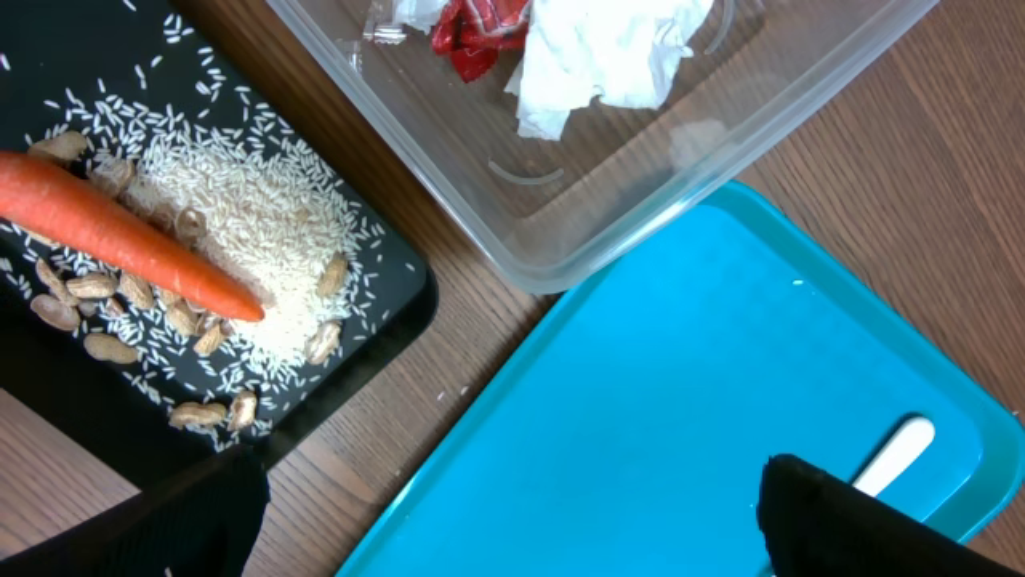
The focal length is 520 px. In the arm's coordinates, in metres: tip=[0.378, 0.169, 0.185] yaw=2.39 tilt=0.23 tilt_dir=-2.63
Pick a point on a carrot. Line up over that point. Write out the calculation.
Carrot: pixel (52, 202)
Spot straight below the gripper: (488, 267)
Gap right in the picture ≈ -0.191 m
Gap up in the picture ≈ 0.036 m
Picture right, in the arm's axes = (cos(yaw), sin(yaw)) = (cos(2.39), sin(2.39)) = (-0.731, 0.683)
Picture up, in the arm's axes = (-sin(yaw), cos(yaw)) = (-0.683, -0.731)
Move = gap right × picture right + gap up × picture up = -0.191 × (-0.731, 0.683) + 0.036 × (-0.683, -0.731) = (0.115, -0.157) m
Target = tip + move = (0.378, 0.169) + (0.115, -0.157) = (0.493, 0.012) m
Distance to move = √(0.115² + (-0.157)²) = 0.195 m
Lined up already (within 0.02 m)? 0.195 ≥ 0.02, so no
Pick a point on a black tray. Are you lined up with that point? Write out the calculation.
Black tray: pixel (76, 42)
Spot straight below the gripper: (488, 267)
Gap right in the picture ≈ -0.189 m
Gap up in the picture ≈ 0.107 m
Picture right, in the arm's axes = (cos(yaw), sin(yaw)) = (cos(2.39), sin(2.39)) = (-0.731, 0.683)
Picture up, in the arm's axes = (-sin(yaw), cos(yaw)) = (-0.683, -0.731)
Move = gap right × picture right + gap up × picture up = -0.189 × (-0.731, 0.683) + 0.107 × (-0.683, -0.731) = (0.065, -0.207) m
Target = tip + move = (0.378, 0.169) + (0.065, -0.207) = (0.443, -0.038) m
Distance to move = √(0.065² + (-0.207)²) = 0.217 m
Lined up (within 0.02 m)? 0.217 ≥ 0.02, so no
